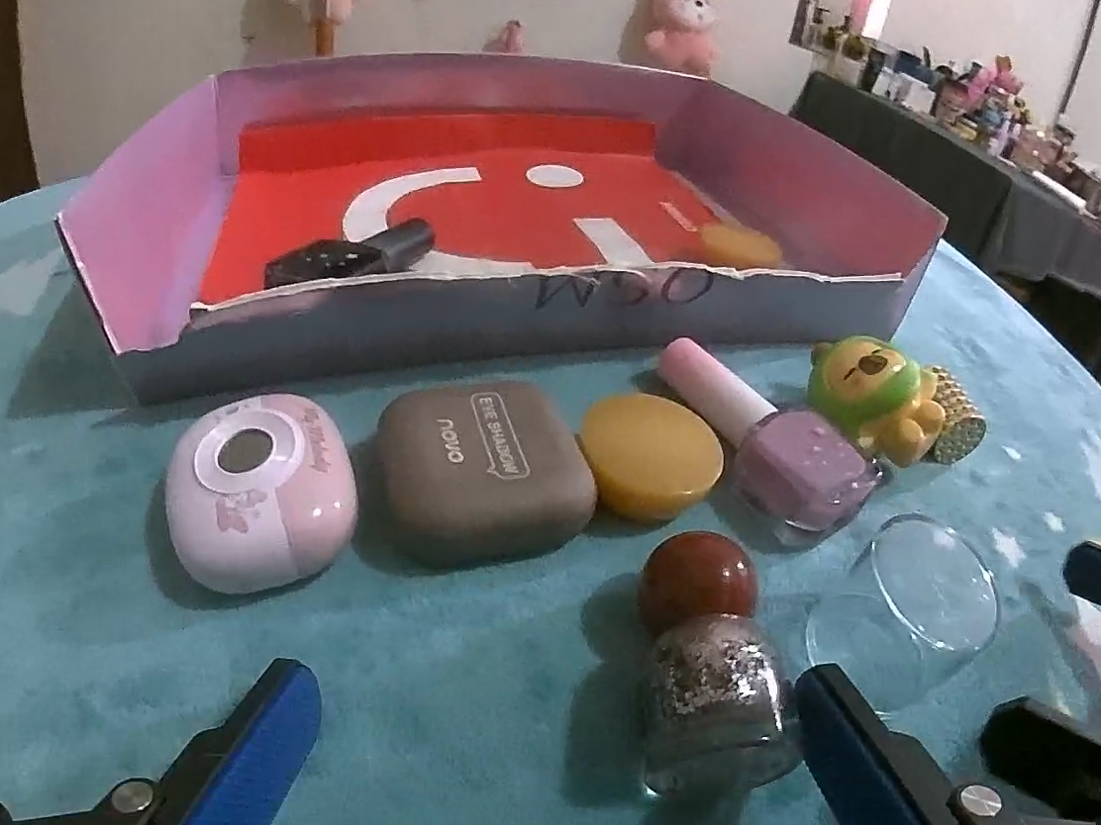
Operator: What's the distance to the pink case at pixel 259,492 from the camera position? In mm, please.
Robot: 118 millimetres
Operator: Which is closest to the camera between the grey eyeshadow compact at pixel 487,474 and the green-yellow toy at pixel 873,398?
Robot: the grey eyeshadow compact
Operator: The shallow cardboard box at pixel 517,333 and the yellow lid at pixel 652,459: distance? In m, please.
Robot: 0.063 metres
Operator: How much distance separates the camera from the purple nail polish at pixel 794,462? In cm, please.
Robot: 15.4 centimetres
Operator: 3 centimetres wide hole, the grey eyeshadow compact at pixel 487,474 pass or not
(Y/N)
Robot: N
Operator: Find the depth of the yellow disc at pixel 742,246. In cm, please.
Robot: 24.2 centimetres
